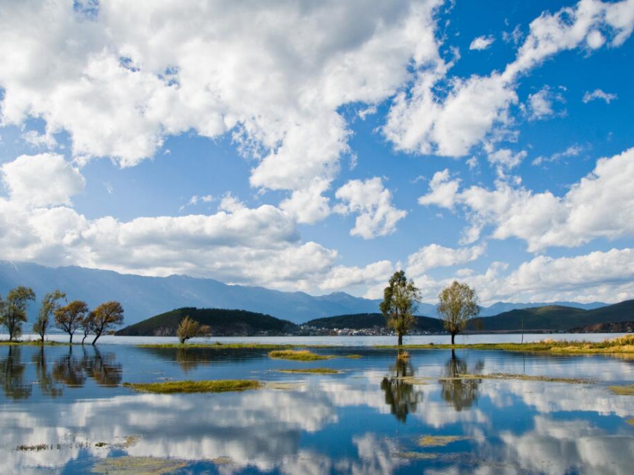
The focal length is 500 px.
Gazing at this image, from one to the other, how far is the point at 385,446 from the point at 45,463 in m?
15.5

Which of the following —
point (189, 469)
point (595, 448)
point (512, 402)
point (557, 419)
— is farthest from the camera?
point (512, 402)

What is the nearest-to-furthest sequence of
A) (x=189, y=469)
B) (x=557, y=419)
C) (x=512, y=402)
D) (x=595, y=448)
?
(x=189, y=469), (x=595, y=448), (x=557, y=419), (x=512, y=402)

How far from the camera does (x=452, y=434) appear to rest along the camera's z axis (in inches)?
1068

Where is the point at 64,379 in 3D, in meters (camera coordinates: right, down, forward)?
(-27.95, 15.78, 54.40)

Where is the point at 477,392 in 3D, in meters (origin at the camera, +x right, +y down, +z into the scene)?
(14.12, 13.72, 44.01)

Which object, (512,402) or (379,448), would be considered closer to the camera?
(379,448)

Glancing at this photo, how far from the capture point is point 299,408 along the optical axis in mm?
35157

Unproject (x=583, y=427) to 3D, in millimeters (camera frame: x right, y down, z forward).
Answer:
(15484, 11072, 29098)

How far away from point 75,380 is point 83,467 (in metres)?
36.9

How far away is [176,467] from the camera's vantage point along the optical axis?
826 inches

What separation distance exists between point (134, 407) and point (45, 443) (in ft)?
37.2

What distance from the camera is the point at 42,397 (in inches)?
1585

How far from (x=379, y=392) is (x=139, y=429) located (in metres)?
22.4

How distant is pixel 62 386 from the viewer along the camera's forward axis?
4796 cm

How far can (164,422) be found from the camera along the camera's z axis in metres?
30.2

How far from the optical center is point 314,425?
29772mm

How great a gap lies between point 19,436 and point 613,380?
53445 millimetres

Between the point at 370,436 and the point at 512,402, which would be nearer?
the point at 370,436

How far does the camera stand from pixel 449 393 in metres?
42.9

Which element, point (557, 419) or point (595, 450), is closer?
point (595, 450)

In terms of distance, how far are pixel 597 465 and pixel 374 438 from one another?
10280mm

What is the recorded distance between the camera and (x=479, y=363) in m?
79.4
